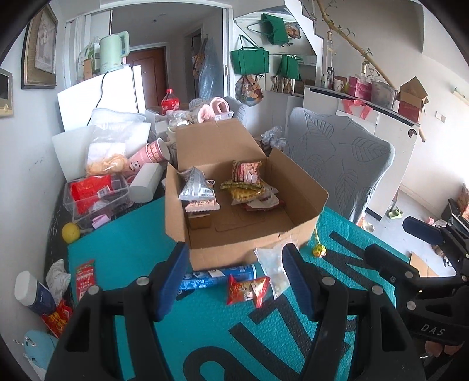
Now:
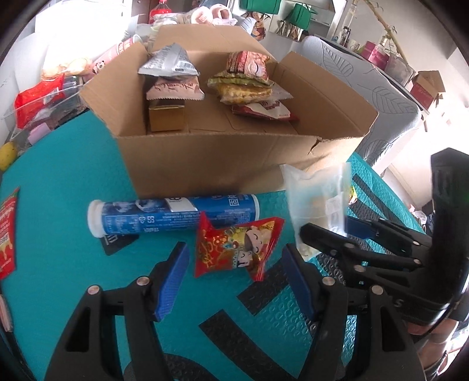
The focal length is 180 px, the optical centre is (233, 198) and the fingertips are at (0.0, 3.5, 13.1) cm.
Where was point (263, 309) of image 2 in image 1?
[262, 321]
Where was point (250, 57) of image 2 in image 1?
[246, 169]
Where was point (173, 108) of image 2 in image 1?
[202, 216]
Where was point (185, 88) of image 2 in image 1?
[208, 203]
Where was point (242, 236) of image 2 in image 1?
[248, 285]
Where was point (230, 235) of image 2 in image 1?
[243, 285]
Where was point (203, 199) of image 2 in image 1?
[227, 270]
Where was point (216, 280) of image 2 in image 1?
[236, 307]
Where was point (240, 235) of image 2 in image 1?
[247, 284]
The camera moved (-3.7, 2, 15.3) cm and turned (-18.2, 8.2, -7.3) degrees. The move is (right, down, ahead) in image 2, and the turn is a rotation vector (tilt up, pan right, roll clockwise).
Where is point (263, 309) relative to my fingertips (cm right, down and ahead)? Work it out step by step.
Match in image 1: (262, 321)
Lens distortion: too large to triangulate
Depth ≈ 12.7 cm
Right of the camera ≈ 2.5 cm
Down from the camera ≈ 9.3 cm
From the fingertips = (right, down, depth) − fingertips = (2.5, 9.3, 12.7) − (0.0, 3.5, 13.1) = (2.5, 5.8, -0.4) cm
Would the fingertips close on that exact spot? no
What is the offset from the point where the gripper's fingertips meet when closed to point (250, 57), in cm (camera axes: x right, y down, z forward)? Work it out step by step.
Match in image 1: (246, 169)
Lens distortion: too large to triangulate
Depth ≈ 19.7 cm
Right of the camera ≈ 2.4 cm
Down from the camera ≈ -19.9 cm
From the fingertips = (right, down, depth) − fingertips = (2.4, -19.9, 19.7) − (0.0, 3.5, 13.1) = (2.4, -23.4, 6.6) cm
Would the fingertips close on that exact spot? no
